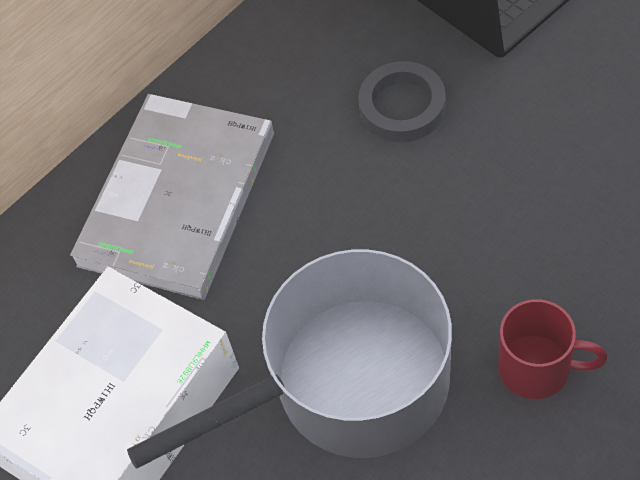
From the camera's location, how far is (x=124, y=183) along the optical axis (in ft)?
5.11

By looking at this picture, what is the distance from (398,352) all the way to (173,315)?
25.9 centimetres

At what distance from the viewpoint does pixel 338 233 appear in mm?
1523

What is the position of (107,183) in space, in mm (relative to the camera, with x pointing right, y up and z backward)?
(-263, 70, -1559)

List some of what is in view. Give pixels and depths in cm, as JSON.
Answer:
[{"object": "pot", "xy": [344, 359], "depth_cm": 143.4}]

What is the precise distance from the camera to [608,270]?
146.2 cm

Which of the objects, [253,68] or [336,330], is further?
[253,68]

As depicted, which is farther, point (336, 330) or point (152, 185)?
point (152, 185)

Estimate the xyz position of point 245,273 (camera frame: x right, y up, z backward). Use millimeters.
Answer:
(-89, -40, -1508)

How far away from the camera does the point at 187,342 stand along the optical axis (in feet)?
4.47

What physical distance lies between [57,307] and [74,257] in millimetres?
63

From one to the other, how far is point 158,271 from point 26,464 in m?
0.29

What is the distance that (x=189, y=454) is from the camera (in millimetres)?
1398

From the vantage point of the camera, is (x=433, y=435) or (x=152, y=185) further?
(x=152, y=185)

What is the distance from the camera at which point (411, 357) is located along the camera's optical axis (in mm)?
1427

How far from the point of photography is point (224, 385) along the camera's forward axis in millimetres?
1429

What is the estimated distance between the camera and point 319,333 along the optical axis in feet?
4.77

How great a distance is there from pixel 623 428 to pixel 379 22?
638 mm
